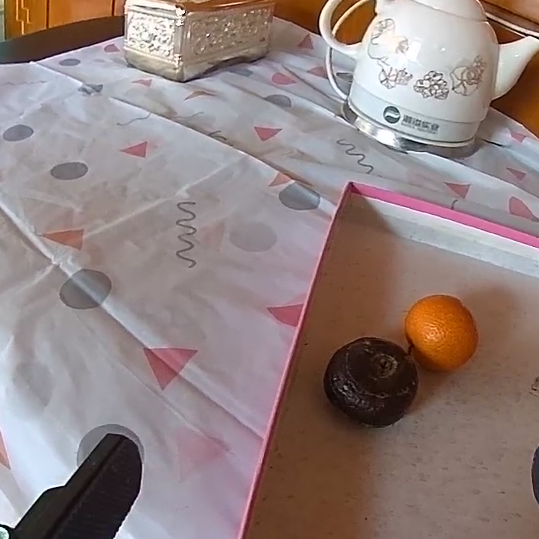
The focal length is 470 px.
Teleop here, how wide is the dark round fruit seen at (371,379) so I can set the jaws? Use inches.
approx. 1.6 inches
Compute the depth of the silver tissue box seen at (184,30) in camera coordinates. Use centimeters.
approx. 43.9 centimeters
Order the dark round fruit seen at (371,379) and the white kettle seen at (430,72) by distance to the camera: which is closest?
the dark round fruit
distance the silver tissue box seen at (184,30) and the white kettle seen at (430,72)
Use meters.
approx. 0.273 meters
